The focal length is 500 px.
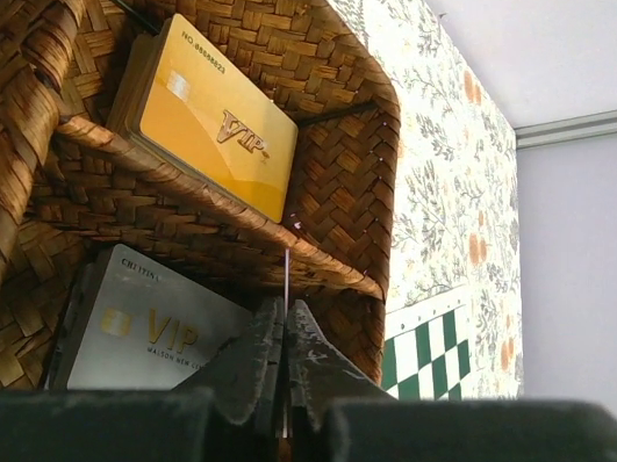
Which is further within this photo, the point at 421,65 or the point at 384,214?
the point at 421,65

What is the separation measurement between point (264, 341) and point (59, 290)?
0.098 metres

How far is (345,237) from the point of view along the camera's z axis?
0.224m

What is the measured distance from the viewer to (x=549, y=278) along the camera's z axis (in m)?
0.784

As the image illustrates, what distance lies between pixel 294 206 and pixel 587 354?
0.670 metres

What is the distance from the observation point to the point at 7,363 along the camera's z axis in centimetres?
15.0

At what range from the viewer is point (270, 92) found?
237 millimetres

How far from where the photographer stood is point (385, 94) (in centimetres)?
22.7

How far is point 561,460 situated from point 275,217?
20.3 cm

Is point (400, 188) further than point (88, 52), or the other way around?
point (400, 188)

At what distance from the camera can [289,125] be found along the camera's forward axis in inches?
9.73

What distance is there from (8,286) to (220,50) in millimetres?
125

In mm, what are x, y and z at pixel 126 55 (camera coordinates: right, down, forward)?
(-72, -69, 196)

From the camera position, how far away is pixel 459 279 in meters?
0.537

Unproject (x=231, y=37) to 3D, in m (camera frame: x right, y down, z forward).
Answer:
(-0.032, -0.079, 0.206)

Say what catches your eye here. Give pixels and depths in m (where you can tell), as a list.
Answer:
- silver VIP card [143,334]: 0.180 m
- thin card [286,274]
- gold VIP card [208,115]: 0.201 m

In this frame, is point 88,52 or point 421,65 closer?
point 88,52

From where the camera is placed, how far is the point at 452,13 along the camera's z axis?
0.548 m
